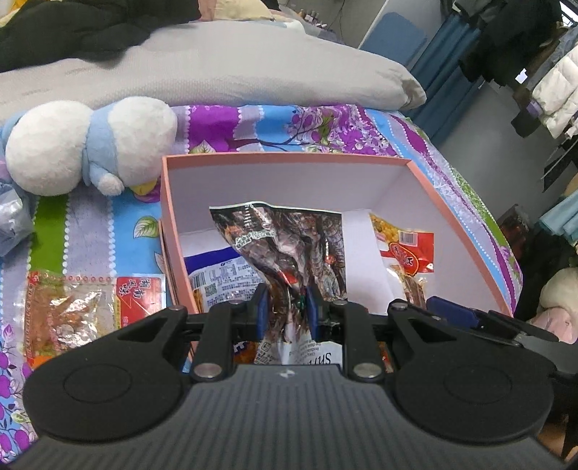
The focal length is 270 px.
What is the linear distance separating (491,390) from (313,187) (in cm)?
28.6

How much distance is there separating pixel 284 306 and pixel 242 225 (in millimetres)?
50

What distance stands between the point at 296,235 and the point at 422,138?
31.65 inches

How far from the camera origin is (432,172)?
2.124ft

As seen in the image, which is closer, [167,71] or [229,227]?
[229,227]

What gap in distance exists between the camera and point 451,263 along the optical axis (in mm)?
323

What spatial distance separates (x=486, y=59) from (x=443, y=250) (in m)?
1.281

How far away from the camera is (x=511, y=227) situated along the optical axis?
4.131ft

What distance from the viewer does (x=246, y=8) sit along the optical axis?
73.3 centimetres

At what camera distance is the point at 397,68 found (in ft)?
2.590

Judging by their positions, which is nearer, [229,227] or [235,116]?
[229,227]

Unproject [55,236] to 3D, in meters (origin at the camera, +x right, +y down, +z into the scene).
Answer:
(-0.258, 0.010, 0.218)

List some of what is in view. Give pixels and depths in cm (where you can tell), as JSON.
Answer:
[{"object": "clear red-labelled snack packet", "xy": [83, 307]}, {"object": "grey duvet", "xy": [217, 65], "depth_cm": 43.1}, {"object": "open pink box", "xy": [289, 156], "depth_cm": 25.7}, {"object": "crumpled dark brown snack packet", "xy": [289, 246], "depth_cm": 15.3}]

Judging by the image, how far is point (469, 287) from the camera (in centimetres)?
29.8

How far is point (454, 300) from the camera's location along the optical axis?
1.049 feet

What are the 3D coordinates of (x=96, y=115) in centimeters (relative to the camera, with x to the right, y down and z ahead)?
(-20.7, -12.0, 22.0)

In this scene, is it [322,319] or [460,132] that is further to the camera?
[460,132]

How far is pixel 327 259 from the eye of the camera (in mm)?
164
